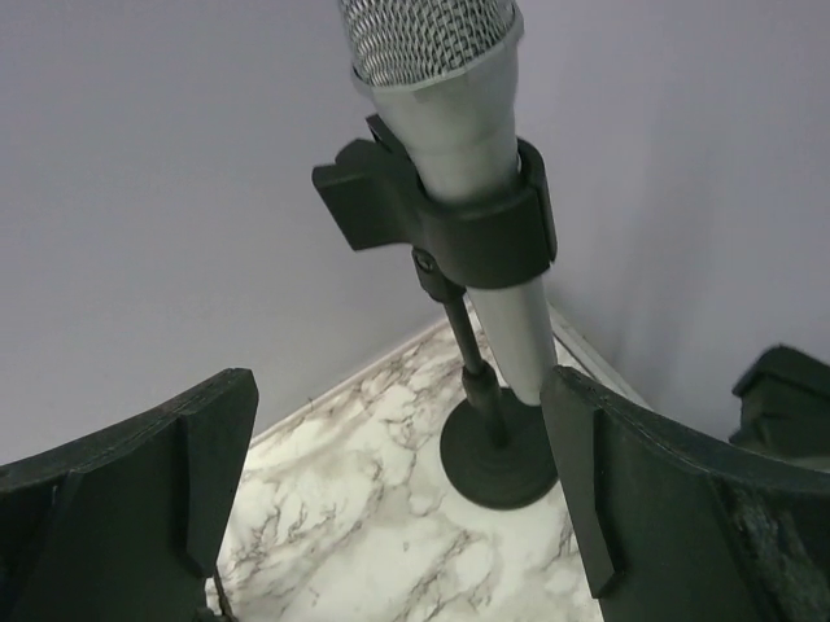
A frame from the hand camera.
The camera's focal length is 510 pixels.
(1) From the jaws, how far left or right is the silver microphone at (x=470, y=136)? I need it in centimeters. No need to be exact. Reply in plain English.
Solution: About 2 centimeters right.
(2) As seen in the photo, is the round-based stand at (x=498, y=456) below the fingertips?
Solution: Yes.
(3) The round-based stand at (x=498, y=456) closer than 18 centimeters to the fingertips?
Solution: no
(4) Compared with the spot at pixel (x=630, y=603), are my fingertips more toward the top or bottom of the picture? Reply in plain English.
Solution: The fingertips are closer to the top edge than the spot at pixel (x=630, y=603).
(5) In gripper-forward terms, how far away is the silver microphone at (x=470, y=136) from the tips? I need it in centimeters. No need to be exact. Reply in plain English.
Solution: 5 centimeters or so.
